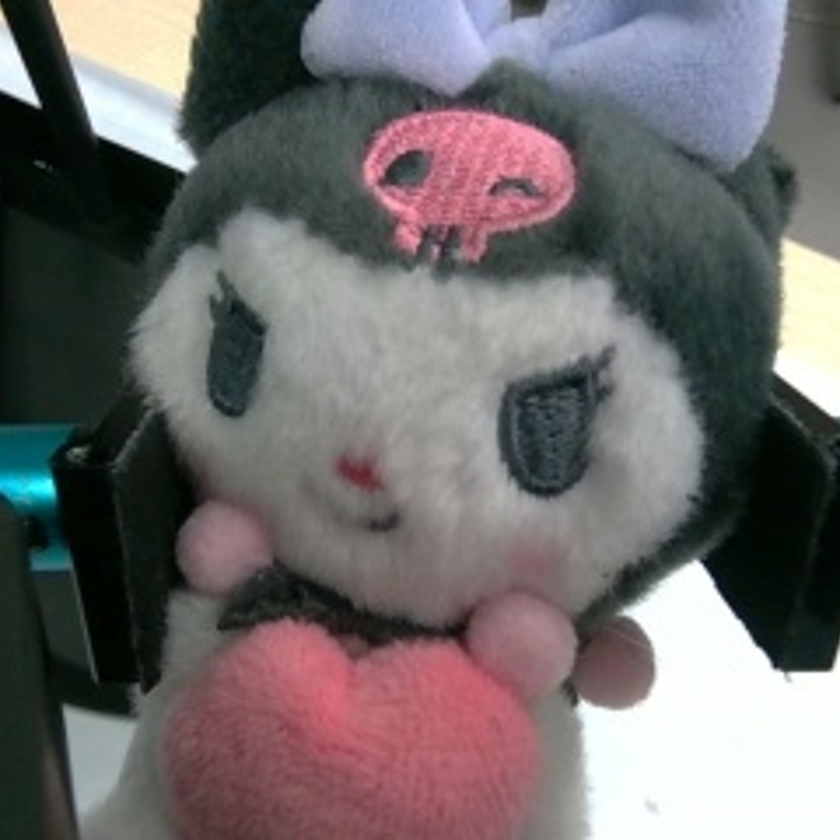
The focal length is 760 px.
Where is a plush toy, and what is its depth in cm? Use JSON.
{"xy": [456, 323], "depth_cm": 7.3}
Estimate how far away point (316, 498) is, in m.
0.08
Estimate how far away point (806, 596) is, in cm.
8.4
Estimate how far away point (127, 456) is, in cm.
7.7
